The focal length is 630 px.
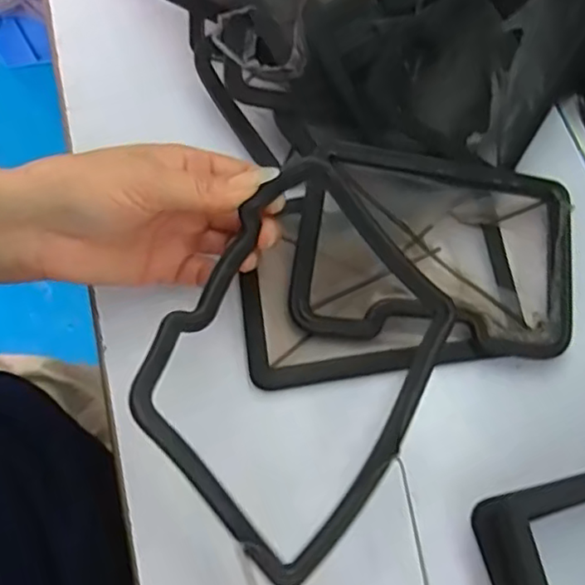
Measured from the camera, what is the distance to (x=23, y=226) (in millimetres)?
281

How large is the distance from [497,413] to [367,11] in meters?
0.219

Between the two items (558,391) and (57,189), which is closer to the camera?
(57,189)

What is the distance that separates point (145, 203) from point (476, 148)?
0.187 meters

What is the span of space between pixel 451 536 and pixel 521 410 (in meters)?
0.073

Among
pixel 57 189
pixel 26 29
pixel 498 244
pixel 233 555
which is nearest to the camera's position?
pixel 57 189

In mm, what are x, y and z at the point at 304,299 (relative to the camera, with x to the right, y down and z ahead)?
(7, 4, 331)

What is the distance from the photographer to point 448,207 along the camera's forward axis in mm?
346

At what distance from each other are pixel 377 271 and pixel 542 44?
0.508 feet

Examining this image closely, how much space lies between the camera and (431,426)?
0.321 m

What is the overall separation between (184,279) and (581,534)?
0.224 metres

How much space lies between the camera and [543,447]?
320 millimetres

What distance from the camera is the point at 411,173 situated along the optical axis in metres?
0.343

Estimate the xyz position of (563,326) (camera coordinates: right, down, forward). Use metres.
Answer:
(0.142, 0.018, 0.324)

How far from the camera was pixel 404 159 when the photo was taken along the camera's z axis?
0.340 m

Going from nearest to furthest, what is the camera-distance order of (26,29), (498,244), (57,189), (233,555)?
1. (57,189)
2. (233,555)
3. (498,244)
4. (26,29)

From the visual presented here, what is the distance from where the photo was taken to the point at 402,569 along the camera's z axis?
0.294m

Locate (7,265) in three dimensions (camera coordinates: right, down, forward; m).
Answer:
(-0.132, -0.013, 0.295)

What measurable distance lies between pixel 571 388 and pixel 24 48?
1428 mm

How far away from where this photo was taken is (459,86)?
0.355 meters

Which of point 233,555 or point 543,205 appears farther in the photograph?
point 543,205

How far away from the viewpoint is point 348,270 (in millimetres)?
342
